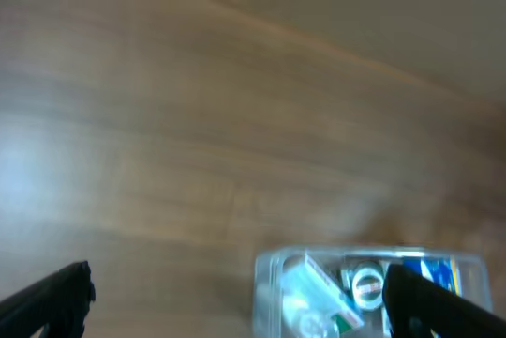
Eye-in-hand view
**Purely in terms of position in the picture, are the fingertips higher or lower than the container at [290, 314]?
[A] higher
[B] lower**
A

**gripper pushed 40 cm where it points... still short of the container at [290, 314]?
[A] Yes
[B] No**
B

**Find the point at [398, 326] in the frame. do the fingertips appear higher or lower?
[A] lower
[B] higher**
B

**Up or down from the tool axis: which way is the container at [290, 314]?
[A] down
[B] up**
A

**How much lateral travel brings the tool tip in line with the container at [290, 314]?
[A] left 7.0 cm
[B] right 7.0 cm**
B

